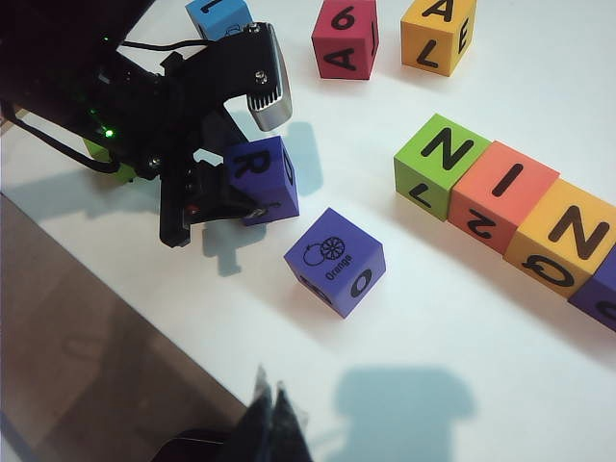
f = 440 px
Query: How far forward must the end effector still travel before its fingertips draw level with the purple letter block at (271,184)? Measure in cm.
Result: 24.9 centimeters
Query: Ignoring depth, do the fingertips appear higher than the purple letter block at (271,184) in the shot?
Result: no
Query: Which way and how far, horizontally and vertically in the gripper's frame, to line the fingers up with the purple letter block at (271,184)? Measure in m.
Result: 0.029 meters to the left, 0.068 meters down
